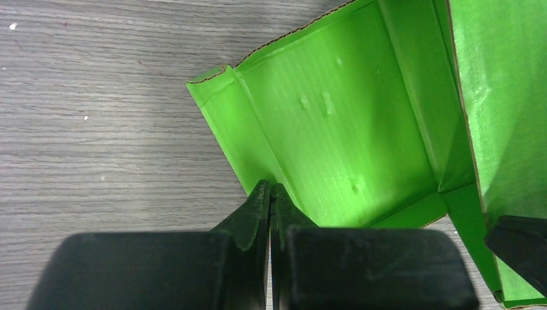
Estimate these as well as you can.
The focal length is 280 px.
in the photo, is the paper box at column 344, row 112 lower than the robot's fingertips no
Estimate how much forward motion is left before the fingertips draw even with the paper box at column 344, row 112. 2.9 cm
